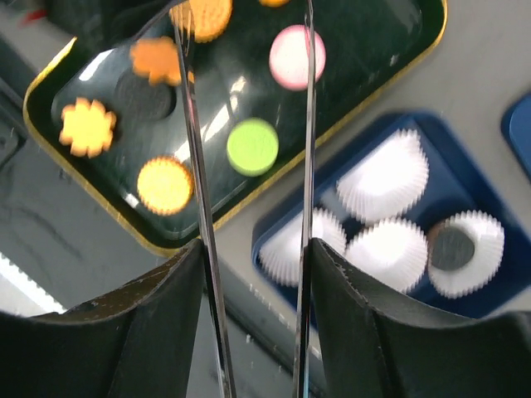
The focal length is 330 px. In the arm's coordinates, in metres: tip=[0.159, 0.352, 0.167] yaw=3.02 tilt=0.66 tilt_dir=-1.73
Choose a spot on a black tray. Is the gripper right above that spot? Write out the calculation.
Black tray: at (375, 39)
Spot straight below the gripper: (254, 192)
Error right in the image: about 0.099 m
Error up in the image: about 0.128 m
Image right, in the arm's axes = (cos(yaw), sin(yaw)) = (cos(3.02), sin(3.02)) = (-0.993, 0.121)
Image up, in the arm's axes = (-sin(yaw), cos(yaw)) = (-0.121, -0.993)
Move = error right * image right + error up * image up = 0.099 * (-0.993, 0.121) + 0.128 * (-0.121, -0.993) = (-0.114, -0.115) m
New position = tip + move = (0.159, 0.352) + (-0.114, -0.115) = (0.045, 0.237) m
Length of the move = sqrt((-0.114)^2 + (-0.115)^2) = 0.162 m
Lined up (within 0.02 m)? 0.162 >= 0.02, so no
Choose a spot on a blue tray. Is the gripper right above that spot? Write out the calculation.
Blue tray: at (458, 188)
Spot straight below the gripper: (254, 192)
Error right in the image: about 0.191 m
Error up in the image: about 0.002 m
Image right, in the arm's axes = (cos(yaw), sin(yaw)) = (cos(3.02), sin(3.02)) = (-0.993, 0.121)
Image up, in the arm's axes = (-sin(yaw), cos(yaw)) = (-0.121, -0.993)
Move = error right * image right + error up * image up = 0.191 * (-0.993, 0.121) + 0.002 * (-0.121, -0.993) = (-0.190, 0.021) m
New position = tip + move = (0.159, 0.352) + (-0.190, 0.021) = (-0.031, 0.373) m
Length of the move = sqrt((-0.190)^2 + 0.021^2) = 0.191 m
Lined up (within 0.02 m)? 0.191 >= 0.02, so no
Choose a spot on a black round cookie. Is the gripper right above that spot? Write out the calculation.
Black round cookie: at (141, 101)
Spot straight below the gripper: (254, 192)
Error right in the image: about -0.093 m
Error up in the image: about 0.074 m
Image right, in the arm's axes = (cos(yaw), sin(yaw)) = (cos(3.02), sin(3.02)) = (-0.993, 0.121)
Image up, in the arm's axes = (-sin(yaw), cos(yaw)) = (-0.121, -0.993)
Move = error right * image right + error up * image up = -0.093 * (-0.993, 0.121) + 0.074 * (-0.121, -0.993) = (0.083, -0.085) m
New position = tip + move = (0.159, 0.352) + (0.083, -0.085) = (0.242, 0.267) m
Length of the move = sqrt(0.083^2 + (-0.085)^2) = 0.119 m
Lined up (within 0.02 m)? 0.119 >= 0.02, so no
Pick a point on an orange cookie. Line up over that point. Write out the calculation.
Orange cookie: at (87, 123)
Spot straight below the gripper: (254, 192)
Error right in the image: about -0.138 m
Error up in the image: about 0.057 m
Image right, in the arm's axes = (cos(yaw), sin(yaw)) = (cos(3.02), sin(3.02)) = (-0.993, 0.121)
Image up, in the arm's axes = (-sin(yaw), cos(yaw)) = (-0.121, -0.993)
Move = error right * image right + error up * image up = -0.138 * (-0.993, 0.121) + 0.057 * (-0.121, -0.993) = (0.130, -0.073) m
New position = tip + move = (0.159, 0.352) + (0.130, -0.073) = (0.289, 0.279) m
Length of the move = sqrt(0.130^2 + (-0.073)^2) = 0.149 m
Lined up before moving (within 0.02 m)? 0.149 >= 0.02, so no
